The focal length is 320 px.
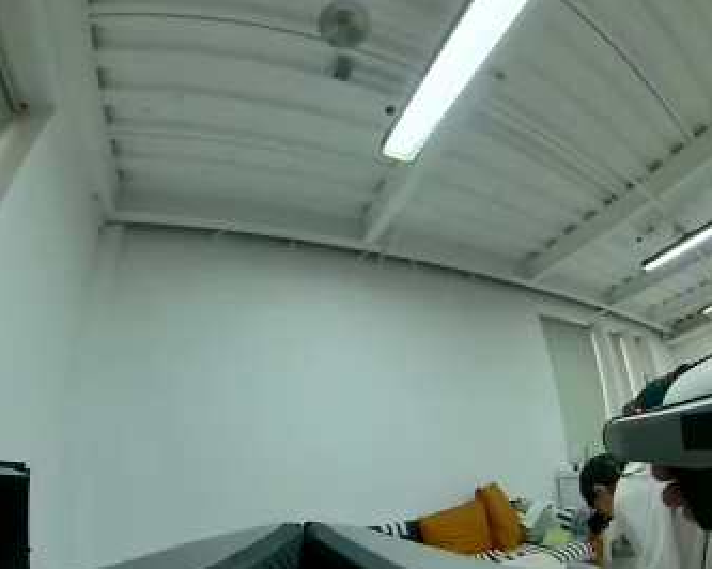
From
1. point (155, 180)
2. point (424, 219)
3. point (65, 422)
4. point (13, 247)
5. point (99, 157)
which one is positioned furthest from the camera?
point (424, 219)

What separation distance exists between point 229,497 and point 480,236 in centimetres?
299.6

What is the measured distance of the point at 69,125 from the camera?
4.333 ft

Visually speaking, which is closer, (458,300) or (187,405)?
(187,405)

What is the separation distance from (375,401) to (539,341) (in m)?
2.207

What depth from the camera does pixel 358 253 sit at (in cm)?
286.8

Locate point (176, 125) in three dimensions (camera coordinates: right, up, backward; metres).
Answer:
(-1.040, 1.033, -1.782)

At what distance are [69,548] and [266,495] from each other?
4.232 ft

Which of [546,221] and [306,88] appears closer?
[306,88]

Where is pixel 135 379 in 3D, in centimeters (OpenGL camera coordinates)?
(-137.1, -54.2, -165.9)

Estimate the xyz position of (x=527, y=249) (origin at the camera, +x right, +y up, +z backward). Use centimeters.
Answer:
(176.8, 41.6, -332.8)

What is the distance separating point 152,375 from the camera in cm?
171.9

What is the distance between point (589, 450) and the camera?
2.919 metres

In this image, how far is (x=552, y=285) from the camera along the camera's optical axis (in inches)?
143.72

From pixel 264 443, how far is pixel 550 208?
3013 mm

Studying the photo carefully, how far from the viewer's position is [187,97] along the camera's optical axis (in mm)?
1648

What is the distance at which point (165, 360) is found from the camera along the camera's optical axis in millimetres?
1801

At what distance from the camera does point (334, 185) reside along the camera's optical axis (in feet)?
7.950

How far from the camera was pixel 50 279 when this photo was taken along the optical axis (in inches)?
49.91

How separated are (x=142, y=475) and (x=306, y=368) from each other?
4.230 feet

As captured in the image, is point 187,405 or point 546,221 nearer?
point 187,405

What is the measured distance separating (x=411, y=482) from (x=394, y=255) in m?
1.847

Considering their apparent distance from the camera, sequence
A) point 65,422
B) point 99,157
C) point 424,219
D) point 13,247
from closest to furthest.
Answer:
point 13,247
point 65,422
point 99,157
point 424,219
